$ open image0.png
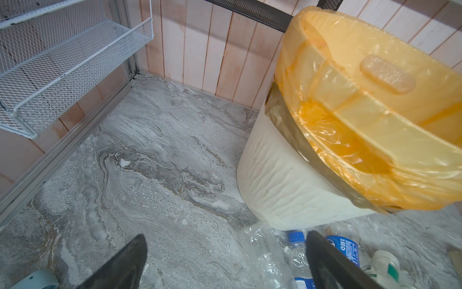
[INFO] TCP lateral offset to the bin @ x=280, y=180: right: 8.1 cm
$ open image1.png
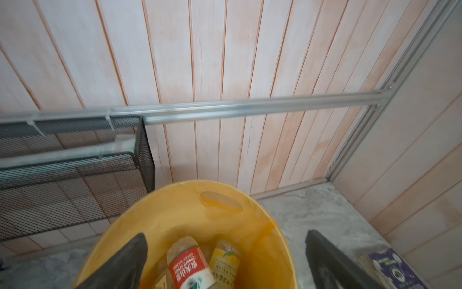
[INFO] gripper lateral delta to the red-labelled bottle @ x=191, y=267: left: 5.0 cm
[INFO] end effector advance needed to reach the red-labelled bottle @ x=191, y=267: 8.2 cm
